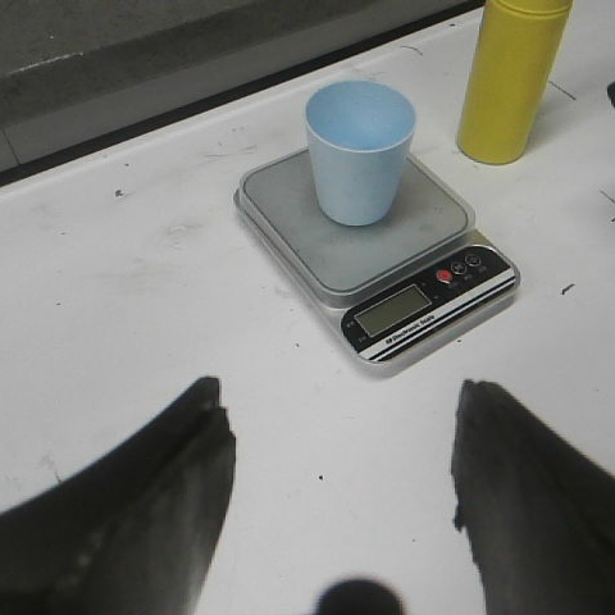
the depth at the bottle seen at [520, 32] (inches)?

18.6 in

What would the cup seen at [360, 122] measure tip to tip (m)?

0.100 m

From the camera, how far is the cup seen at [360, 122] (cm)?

45.5 cm

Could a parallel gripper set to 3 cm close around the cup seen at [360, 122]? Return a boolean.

false

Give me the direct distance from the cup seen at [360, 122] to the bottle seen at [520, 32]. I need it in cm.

14.0 cm

